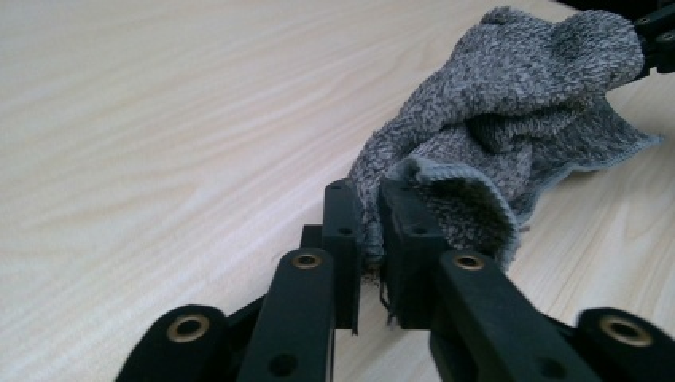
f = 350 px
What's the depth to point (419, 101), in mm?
145 mm.
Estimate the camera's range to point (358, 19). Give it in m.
0.332 m.
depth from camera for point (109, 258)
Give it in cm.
14.7 cm.
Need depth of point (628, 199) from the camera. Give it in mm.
212 mm.
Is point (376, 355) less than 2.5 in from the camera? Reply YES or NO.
NO.
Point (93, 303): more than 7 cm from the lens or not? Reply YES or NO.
YES.
